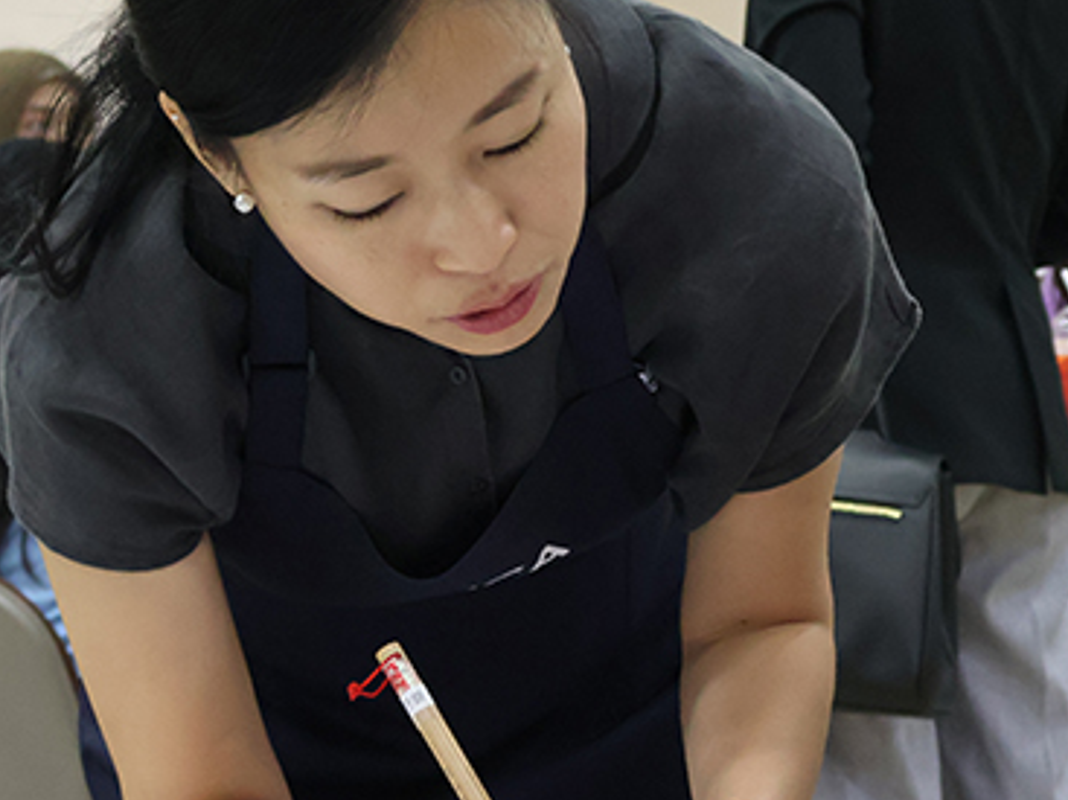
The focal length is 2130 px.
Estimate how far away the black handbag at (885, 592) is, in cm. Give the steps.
Edge pixels: (882, 436), (882, 715)
Real span ≈ 27.7 cm
Span in the image = 715 − 436 = 279 px
Depth = focal length × real span ÷ span in the image = 2130 × 27.7 ÷ 279 = 211.5 cm
